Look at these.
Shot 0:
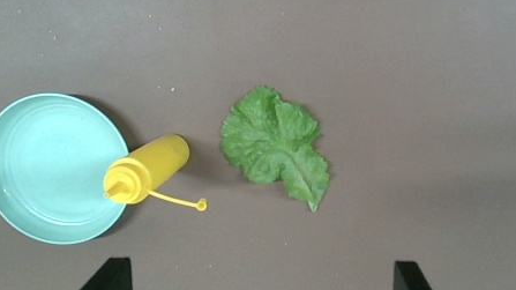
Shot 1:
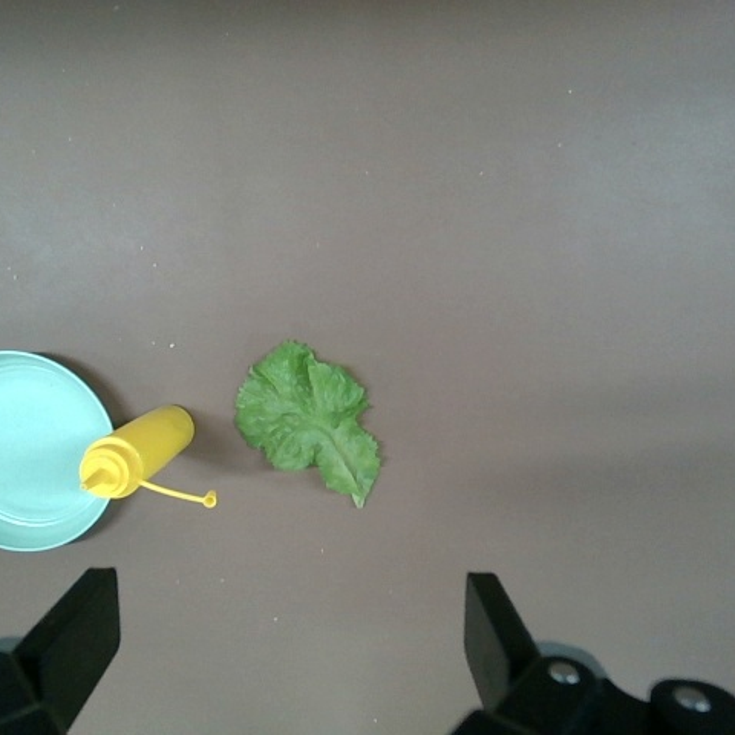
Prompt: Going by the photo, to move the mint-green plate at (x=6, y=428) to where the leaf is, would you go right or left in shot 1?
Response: Right

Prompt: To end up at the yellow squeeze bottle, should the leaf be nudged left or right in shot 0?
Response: Left

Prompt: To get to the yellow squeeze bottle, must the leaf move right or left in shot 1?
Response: Left

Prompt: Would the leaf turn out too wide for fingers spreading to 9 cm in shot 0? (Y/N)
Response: Y

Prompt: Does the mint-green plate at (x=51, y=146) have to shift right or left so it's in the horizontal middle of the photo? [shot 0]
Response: Right

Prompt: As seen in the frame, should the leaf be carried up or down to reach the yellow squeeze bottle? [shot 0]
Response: Down

